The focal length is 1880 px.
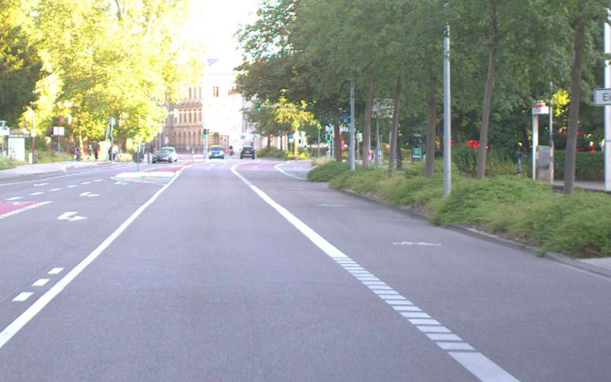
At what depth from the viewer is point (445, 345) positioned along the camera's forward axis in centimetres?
1463

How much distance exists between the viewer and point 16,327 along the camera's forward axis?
50.8 feet

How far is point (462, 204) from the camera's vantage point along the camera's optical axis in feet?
128

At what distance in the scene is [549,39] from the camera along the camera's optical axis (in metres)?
39.1

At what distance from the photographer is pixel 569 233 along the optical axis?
28.2 meters

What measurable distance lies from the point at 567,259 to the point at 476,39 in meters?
14.5

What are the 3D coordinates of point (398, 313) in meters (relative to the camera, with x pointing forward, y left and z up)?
(17.45, -0.86, -1.12)

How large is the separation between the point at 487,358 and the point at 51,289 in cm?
707

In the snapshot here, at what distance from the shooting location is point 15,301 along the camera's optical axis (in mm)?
18059

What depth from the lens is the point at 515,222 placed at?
33415 millimetres

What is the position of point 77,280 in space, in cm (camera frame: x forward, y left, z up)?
(2048, 248, -97)

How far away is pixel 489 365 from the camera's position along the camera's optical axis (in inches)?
526

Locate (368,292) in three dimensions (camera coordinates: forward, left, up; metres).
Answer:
(19.93, -0.66, -1.06)

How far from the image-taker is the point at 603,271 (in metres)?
24.5
